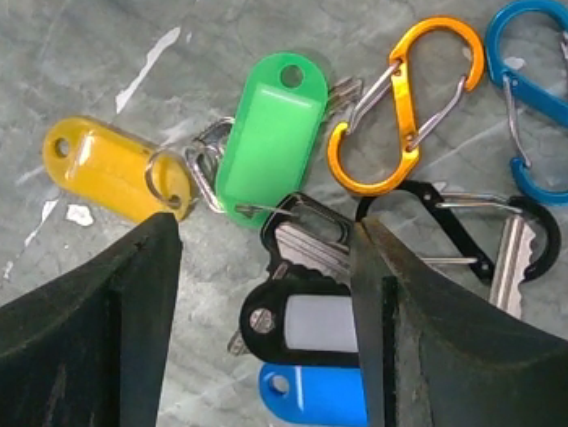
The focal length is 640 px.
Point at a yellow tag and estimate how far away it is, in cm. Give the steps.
Position in the image: (106, 166)
Endpoints: (102, 206), (135, 136)
Size in pixels = sqrt((135 - 102)^2 + (206 - 136)^2) = 77 px
Real size: about 2.3 cm
Distance = focal length * real size / size in pixels = 640 * 2.3 / 77 = 19.1 cm
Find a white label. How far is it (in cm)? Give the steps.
Position in the image: (309, 322)
Endpoints: (320, 352), (322, 297)
Size in pixels = sqrt((322 - 320)^2 + (352 - 297)^2) = 55 px
Real size: about 1.4 cm
Distance = focal length * real size / size in pixels = 640 * 1.4 / 55 = 16.3 cm
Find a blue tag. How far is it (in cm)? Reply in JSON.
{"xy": [317, 395], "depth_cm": 17.4}
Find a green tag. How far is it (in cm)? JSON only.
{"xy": [273, 135], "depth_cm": 17.1}
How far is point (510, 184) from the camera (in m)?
0.16
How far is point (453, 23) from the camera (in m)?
0.16
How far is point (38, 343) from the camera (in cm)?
7.4
